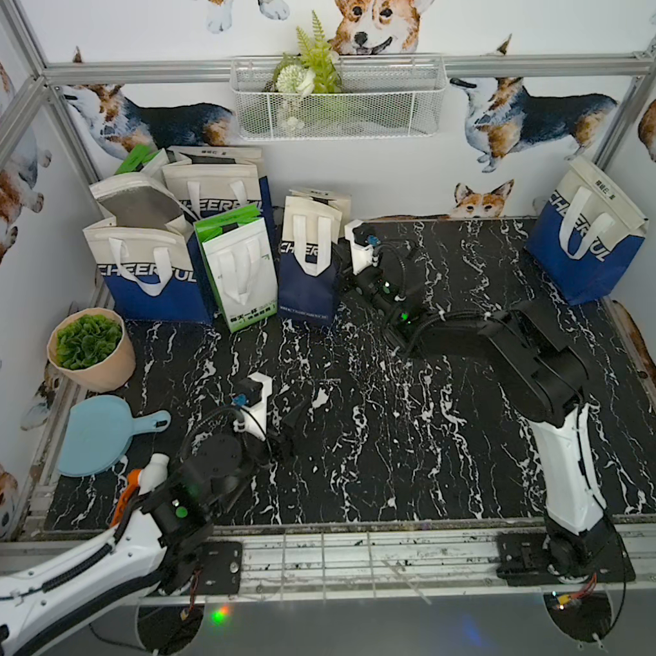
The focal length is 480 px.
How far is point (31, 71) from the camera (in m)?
0.911
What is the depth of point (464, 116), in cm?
106.0
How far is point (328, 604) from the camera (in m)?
0.736
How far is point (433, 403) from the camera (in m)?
0.928
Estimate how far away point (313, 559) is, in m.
0.768
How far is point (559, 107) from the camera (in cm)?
103.7
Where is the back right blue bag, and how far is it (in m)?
(589, 234), 0.976 m
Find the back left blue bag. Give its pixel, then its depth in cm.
(151, 258), 88.2 cm
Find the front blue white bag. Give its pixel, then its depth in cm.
(207, 183), 99.1 cm
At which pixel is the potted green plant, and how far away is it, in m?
(92, 348), 0.895 m
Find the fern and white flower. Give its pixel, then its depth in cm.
(314, 71), 83.5 cm
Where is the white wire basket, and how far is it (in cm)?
(380, 96), 86.0 cm
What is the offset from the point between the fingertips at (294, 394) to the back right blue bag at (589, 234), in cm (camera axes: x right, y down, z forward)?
58.7, -27.6, 18.0
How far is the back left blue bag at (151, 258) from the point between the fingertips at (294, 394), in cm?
36.1
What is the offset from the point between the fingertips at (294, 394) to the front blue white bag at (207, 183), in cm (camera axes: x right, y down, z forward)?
-19.1, -38.2, 19.5
